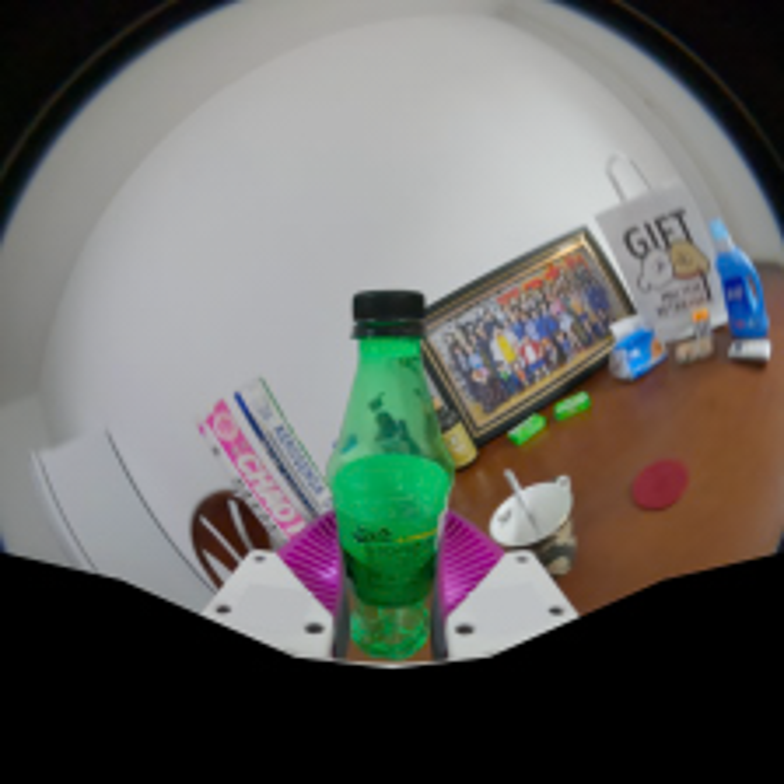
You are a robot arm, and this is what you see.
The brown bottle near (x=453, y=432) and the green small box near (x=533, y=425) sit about 17.8 centimetres from each other.
